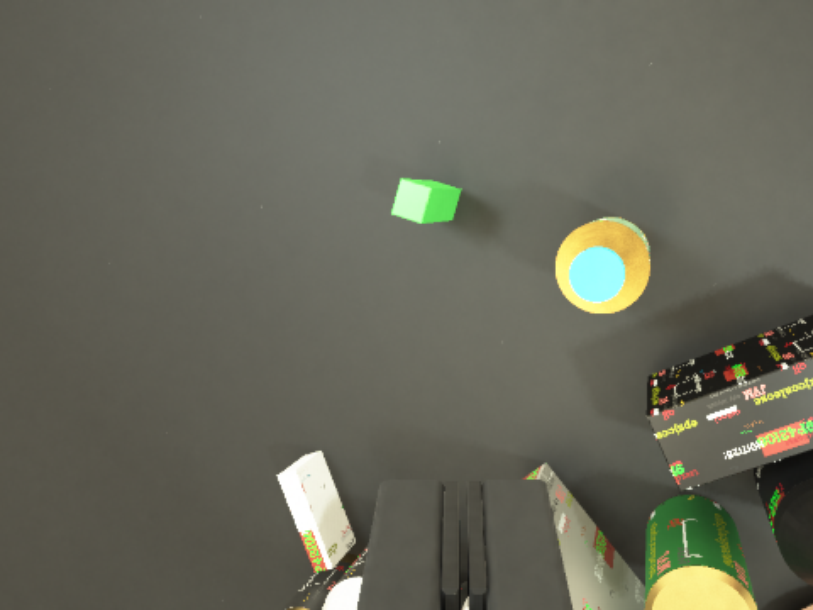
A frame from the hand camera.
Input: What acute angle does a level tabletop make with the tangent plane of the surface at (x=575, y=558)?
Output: About 90 degrees
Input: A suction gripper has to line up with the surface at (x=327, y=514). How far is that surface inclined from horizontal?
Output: About 90 degrees
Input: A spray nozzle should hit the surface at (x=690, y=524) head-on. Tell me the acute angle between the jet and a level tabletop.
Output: About 0 degrees
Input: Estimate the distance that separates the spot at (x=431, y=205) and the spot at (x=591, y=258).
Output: About 14 cm
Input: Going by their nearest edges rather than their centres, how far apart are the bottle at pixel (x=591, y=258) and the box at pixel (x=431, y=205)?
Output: About 10 cm
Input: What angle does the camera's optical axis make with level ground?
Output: About 70 degrees
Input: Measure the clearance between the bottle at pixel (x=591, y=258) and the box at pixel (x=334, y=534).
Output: About 26 cm
